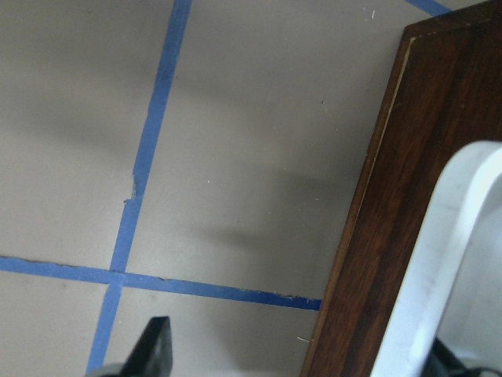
[INFO] lateral correction for the handle seen at <446, 236>: Right.
